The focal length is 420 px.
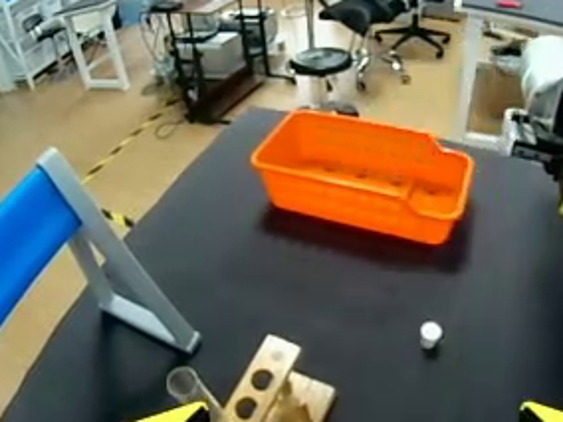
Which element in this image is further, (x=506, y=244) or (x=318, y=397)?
(x=506, y=244)

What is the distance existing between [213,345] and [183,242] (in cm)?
18.5

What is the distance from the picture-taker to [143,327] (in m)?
0.502

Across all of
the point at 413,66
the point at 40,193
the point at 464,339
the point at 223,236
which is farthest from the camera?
the point at 413,66

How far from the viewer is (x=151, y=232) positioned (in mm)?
642

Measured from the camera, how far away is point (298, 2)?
13.036ft

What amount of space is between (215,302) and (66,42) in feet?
14.448

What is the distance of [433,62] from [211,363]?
2.761 meters

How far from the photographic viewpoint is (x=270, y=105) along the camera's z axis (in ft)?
7.919

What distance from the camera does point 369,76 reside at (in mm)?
2571

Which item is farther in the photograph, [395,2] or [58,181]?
[395,2]

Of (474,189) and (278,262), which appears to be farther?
(474,189)

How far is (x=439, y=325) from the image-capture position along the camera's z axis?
1.495 feet

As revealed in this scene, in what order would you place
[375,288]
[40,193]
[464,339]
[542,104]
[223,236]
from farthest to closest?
[223,236], [375,288], [464,339], [542,104], [40,193]

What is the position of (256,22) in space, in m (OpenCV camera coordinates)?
(-0.208, -1.254, 2.621)

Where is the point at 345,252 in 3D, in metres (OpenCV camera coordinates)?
(0.086, 0.056, 0.559)

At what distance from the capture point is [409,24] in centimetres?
305.7

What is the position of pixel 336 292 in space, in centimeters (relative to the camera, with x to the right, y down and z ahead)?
(6.7, 10.1, 51.5)

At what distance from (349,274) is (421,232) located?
111 millimetres

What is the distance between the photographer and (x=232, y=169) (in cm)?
72.8

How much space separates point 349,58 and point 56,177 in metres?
1.893

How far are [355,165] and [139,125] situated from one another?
217.7 cm

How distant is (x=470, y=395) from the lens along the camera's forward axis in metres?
0.386
